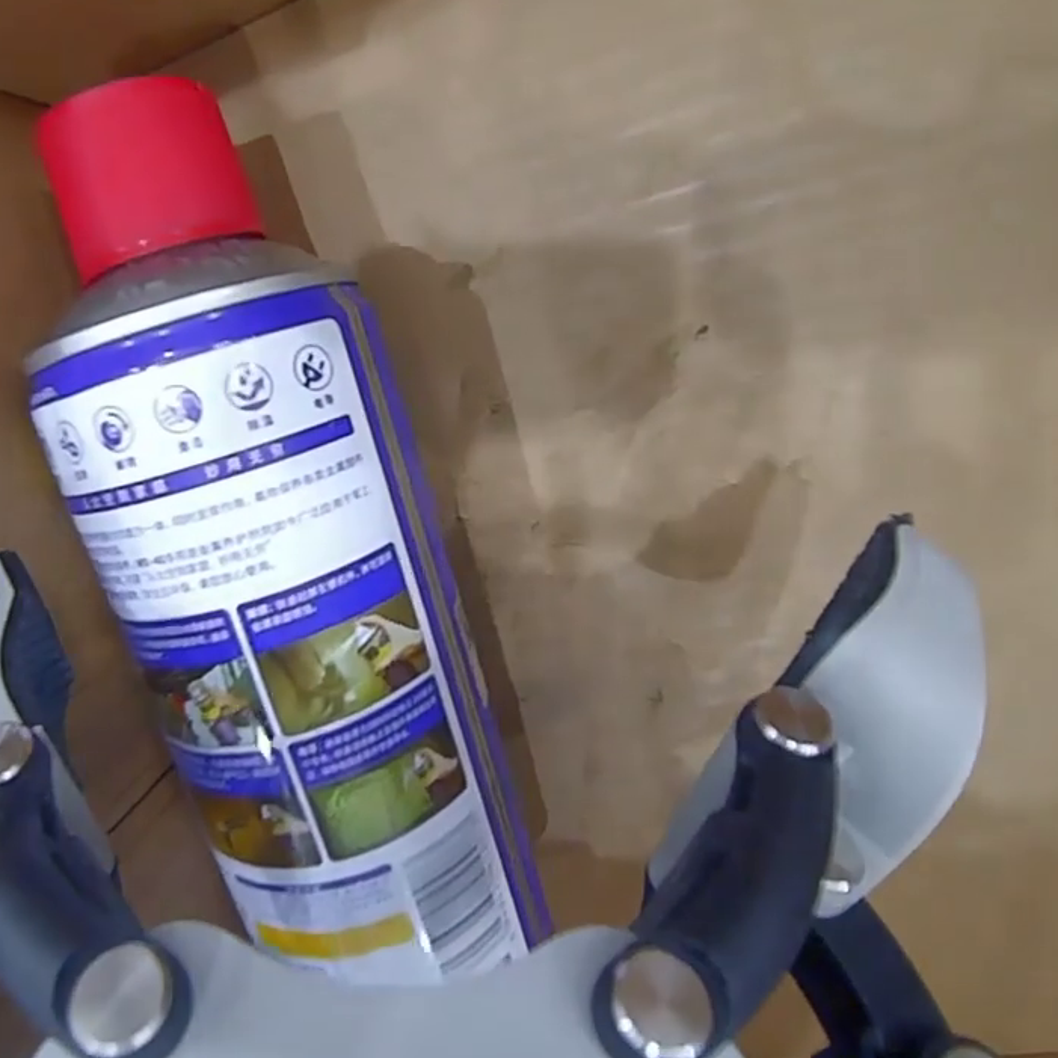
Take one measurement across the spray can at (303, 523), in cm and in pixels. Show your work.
Real size ≈ 5.8 cm
Edge pixels: (103, 589), (429, 483)
Size in the image = √((429 − 103)² + (589 − 483)²) = 343 px
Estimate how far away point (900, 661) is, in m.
0.084
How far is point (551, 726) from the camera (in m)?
0.177
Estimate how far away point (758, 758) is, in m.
0.081
